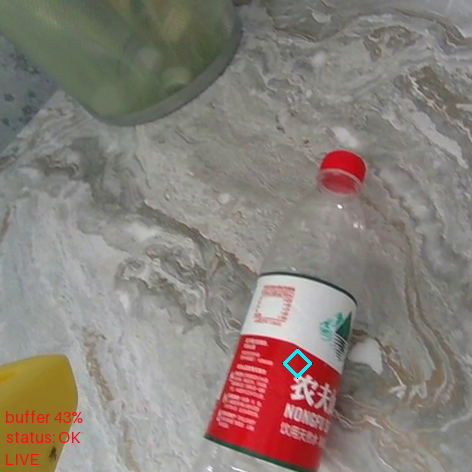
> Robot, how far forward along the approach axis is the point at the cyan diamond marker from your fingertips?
approx. 9.6 centimeters
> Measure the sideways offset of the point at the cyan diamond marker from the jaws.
0.4 centimeters right
